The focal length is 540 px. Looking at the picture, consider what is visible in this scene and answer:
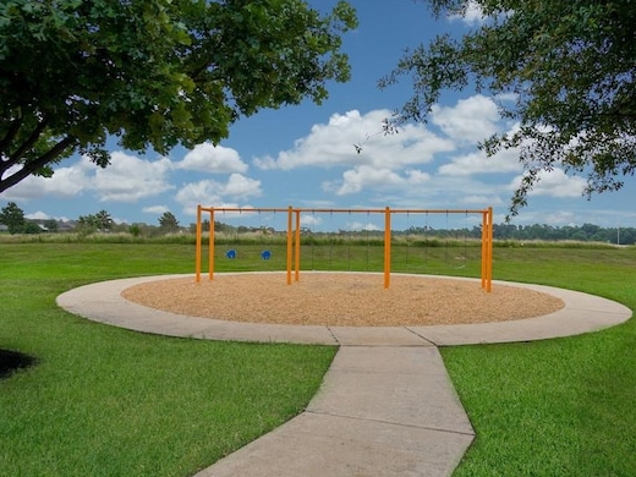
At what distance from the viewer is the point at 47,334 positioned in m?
6.94

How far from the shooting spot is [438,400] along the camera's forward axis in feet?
14.1

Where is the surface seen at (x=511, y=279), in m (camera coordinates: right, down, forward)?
(5.84, 1.24, 16.10)

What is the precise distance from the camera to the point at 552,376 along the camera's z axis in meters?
5.12

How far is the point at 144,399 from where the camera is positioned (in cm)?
432

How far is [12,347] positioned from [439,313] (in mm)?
6005

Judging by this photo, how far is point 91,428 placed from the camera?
146 inches

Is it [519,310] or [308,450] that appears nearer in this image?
[308,450]

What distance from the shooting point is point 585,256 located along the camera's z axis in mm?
28452

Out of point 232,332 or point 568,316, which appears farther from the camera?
point 568,316

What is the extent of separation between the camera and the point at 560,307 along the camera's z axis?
975 cm

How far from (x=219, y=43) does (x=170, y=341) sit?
11.3 ft

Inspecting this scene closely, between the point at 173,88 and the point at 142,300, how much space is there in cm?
661

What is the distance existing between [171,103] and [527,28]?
2623 millimetres

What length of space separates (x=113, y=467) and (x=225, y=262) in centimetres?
1893

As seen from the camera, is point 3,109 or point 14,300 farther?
point 14,300

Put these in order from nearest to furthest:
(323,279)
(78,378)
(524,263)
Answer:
(78,378)
(323,279)
(524,263)

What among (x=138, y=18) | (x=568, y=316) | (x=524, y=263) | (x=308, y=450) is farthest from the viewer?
(x=524, y=263)

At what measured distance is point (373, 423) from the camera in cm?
379

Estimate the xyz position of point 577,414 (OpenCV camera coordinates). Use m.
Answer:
(1.98, 1.34, 4.06)

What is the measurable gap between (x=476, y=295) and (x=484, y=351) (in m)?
5.03

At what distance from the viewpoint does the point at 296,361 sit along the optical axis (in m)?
5.51

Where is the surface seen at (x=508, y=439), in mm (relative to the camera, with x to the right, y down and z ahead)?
(1254, 1326, 3528)
